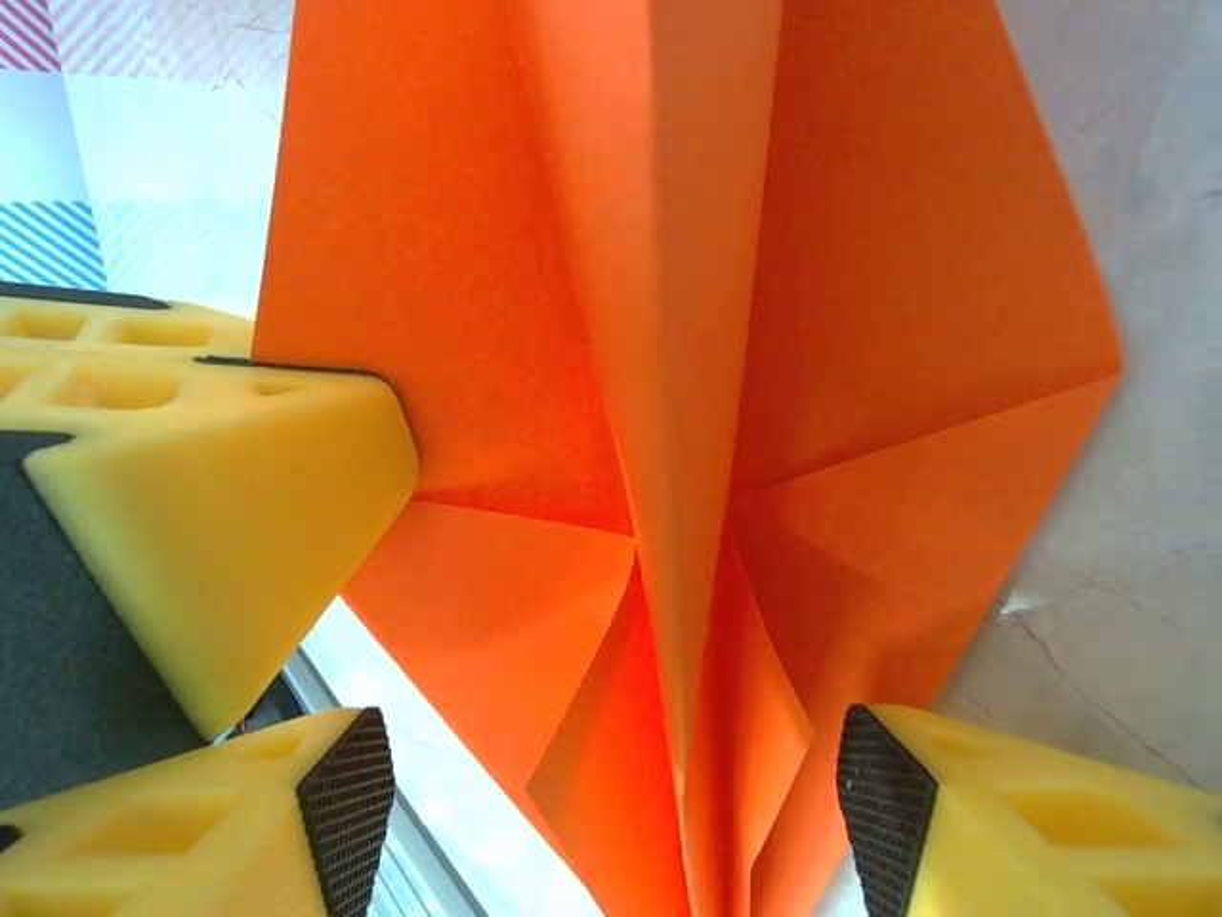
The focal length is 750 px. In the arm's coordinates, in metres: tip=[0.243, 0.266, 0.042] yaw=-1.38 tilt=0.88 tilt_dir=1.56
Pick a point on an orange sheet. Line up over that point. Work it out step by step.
Orange sheet: at (722, 295)
Spot straight below the gripper: (705, 692)
Offset right in the picture ≈ 0.010 m
Offset up in the picture ≈ 0.055 m
Picture right, in the arm's axes = (cos(yaw), sin(yaw)) = (cos(-1.38), sin(-1.38)) = (0.190, -0.982)
Picture up, in the arm's axes = (-sin(yaw), cos(yaw)) = (0.982, 0.190)
Move = offset right × picture right + offset up × picture up = 0.010 × (0.190, -0.982) + 0.055 × (0.982, 0.190) = (0.056, 0.001) m
Target = tip + move = (0.243, 0.266) + (0.056, 0.001) = (0.299, 0.267) m
Length of the move = √(0.056² + 0.001²) = 0.056 m
Lined up before the move (within 0.02 m)? 0.056 ≥ 0.02, so no
